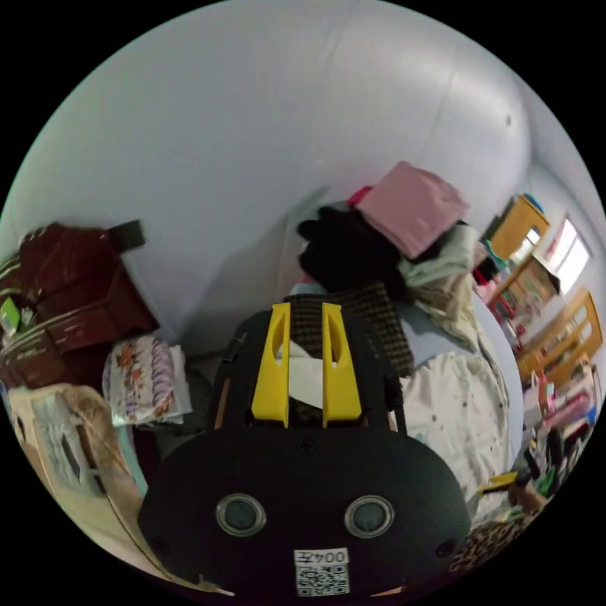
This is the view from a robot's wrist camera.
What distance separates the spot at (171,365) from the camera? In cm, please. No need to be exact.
57 centimetres
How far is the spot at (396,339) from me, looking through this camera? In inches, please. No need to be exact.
16 inches
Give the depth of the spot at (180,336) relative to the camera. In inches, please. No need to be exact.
36 inches
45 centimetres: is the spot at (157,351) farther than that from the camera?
yes
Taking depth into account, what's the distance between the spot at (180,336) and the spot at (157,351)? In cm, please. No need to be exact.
37 centimetres
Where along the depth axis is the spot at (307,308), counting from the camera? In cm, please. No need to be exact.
44 centimetres
